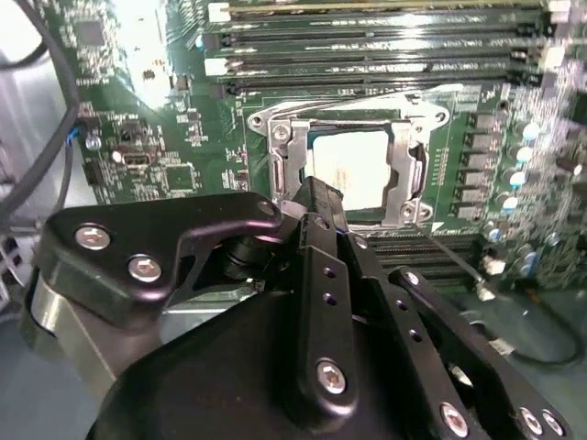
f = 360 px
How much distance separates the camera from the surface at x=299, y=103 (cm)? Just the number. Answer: 18
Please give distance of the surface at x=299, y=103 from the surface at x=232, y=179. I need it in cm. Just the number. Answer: 6
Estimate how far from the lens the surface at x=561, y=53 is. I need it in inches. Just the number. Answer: 6
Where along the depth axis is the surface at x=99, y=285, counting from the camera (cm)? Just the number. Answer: 7
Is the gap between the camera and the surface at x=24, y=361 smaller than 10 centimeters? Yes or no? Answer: No
